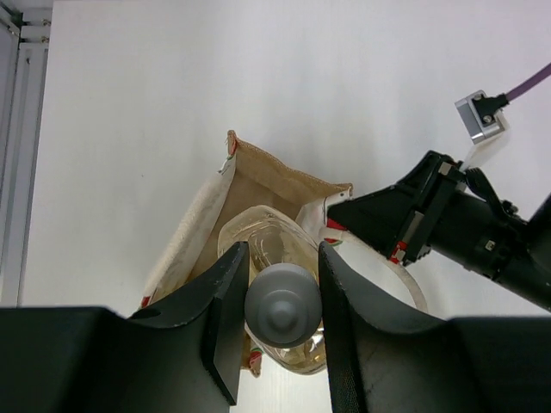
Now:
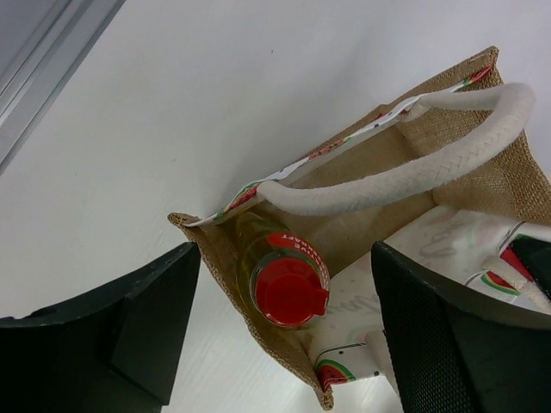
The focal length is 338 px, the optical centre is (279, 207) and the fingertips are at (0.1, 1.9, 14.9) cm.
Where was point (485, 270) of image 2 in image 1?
[322, 238]
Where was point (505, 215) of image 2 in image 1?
[316, 199]
